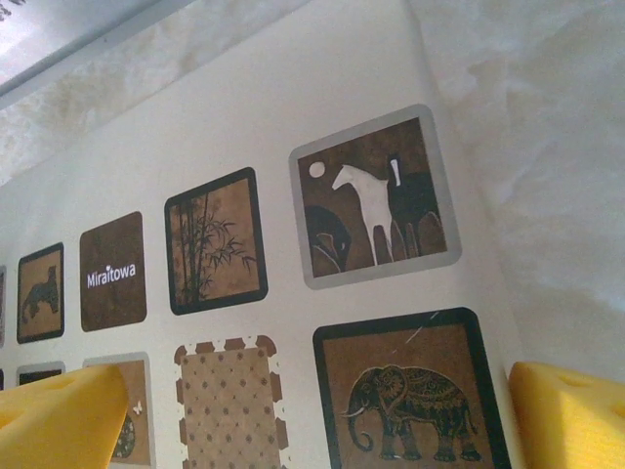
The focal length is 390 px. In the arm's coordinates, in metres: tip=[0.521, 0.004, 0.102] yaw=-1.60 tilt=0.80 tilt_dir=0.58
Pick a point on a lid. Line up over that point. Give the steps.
Lid: at (283, 332)
Spot straight below the gripper: (315, 383)
Error right in the picture ≈ -0.008 m
Error up in the picture ≈ 0.012 m
Picture right, in the arm's axes = (cos(yaw), sin(yaw)) = (cos(-1.60), sin(-1.60)) = (-0.029, -1.000)
Picture up, in the arm's axes = (-sin(yaw), cos(yaw)) = (1.000, -0.029)
Move = error right * picture right + error up * picture up = -0.008 * (-0.029, -1.000) + 0.012 * (1.000, -0.029) = (0.012, 0.008) m
New position = tip + move = (0.521, 0.004) + (0.012, 0.008) = (0.533, 0.012) m
Length of the move = sqrt(0.012^2 + 0.008^2) = 0.014 m
Lined up to begin with (within 0.02 m)? 0.014 < 0.02, so yes
